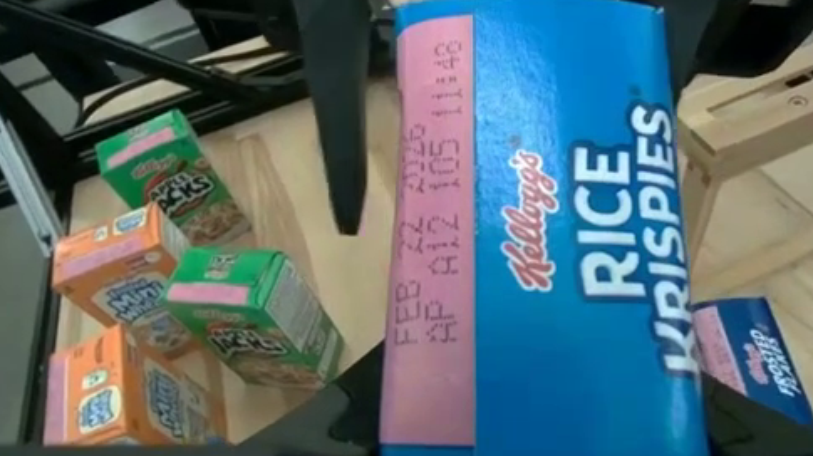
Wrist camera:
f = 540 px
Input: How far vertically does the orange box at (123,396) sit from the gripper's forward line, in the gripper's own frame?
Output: Around 11.9 centimeters down, I think.
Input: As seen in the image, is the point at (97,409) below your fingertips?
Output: Yes.
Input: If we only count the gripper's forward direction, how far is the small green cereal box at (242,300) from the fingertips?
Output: Roughly 18.6 centimeters ahead of the tips.
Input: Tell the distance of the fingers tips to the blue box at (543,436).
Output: Estimated at 4.7 centimeters.
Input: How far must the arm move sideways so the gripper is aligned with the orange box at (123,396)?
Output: I'd say 18.8 centimeters to the left.
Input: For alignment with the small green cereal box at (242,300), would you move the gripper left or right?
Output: Looks like left.
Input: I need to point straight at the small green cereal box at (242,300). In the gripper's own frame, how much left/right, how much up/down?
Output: Go 13.5 centimeters to the left and 8.4 centimeters down.
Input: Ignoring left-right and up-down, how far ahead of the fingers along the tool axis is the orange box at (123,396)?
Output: 14.3 centimeters forward.
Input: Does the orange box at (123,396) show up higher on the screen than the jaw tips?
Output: No.
